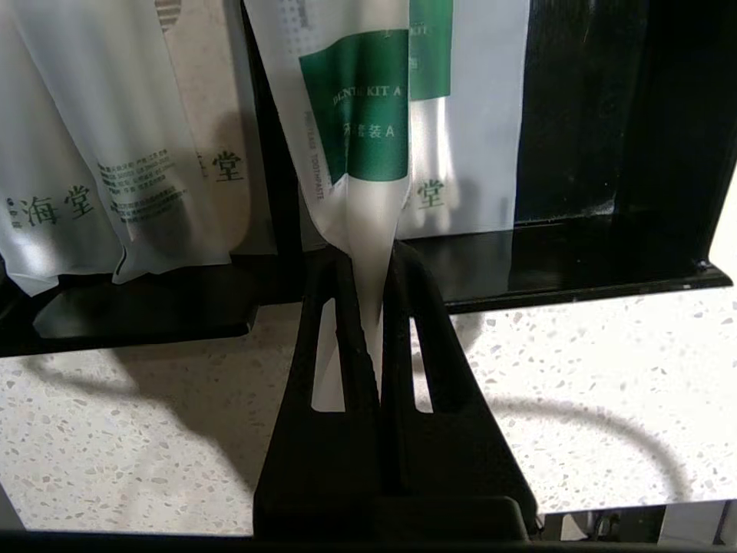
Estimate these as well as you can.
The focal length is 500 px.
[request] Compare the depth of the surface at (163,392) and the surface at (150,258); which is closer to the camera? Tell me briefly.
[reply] Looks like the surface at (150,258).
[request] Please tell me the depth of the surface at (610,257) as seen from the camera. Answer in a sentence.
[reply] The camera is 15 cm from the surface at (610,257).
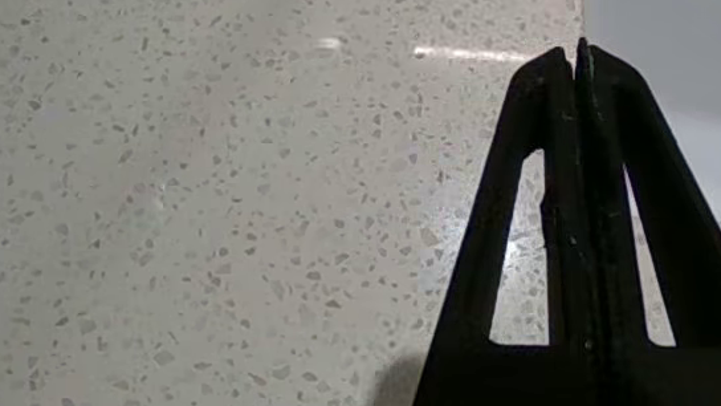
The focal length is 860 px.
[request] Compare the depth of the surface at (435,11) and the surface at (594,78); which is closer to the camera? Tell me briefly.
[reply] Looks like the surface at (594,78).
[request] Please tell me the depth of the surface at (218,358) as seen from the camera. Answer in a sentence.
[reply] The camera is 30 cm from the surface at (218,358).
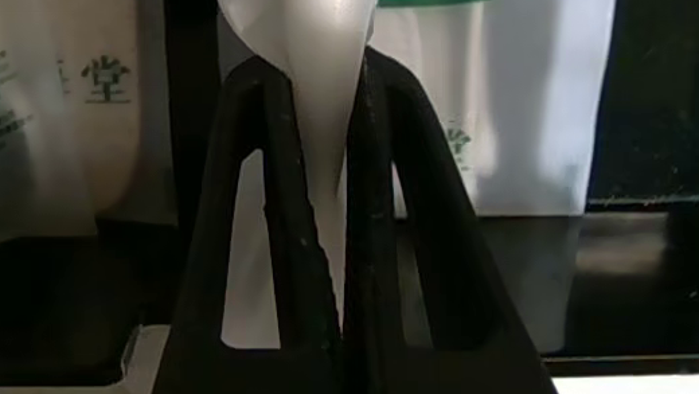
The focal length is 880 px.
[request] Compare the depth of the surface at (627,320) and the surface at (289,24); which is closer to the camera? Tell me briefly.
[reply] Looks like the surface at (289,24).
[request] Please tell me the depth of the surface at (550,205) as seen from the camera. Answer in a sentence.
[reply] The camera is 17 cm from the surface at (550,205).
